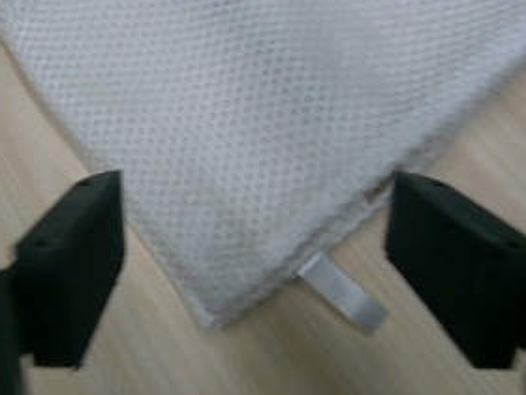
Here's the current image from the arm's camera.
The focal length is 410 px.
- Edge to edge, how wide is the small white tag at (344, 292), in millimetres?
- 12mm
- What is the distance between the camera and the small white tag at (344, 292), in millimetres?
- 139mm
